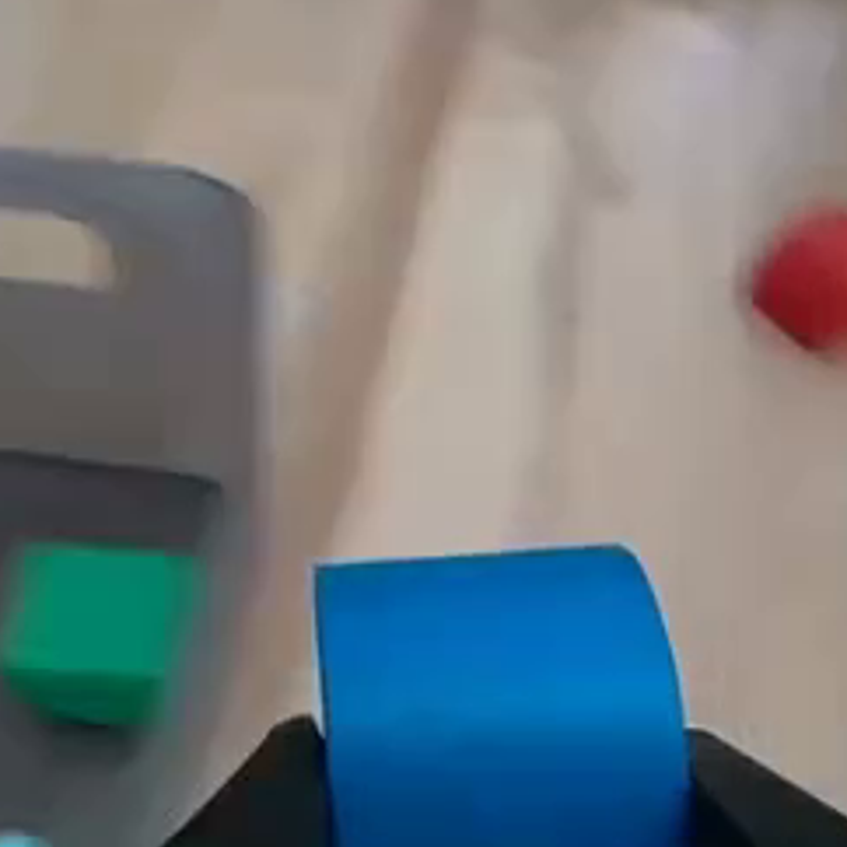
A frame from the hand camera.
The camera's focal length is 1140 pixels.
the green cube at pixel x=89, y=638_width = 36 mm
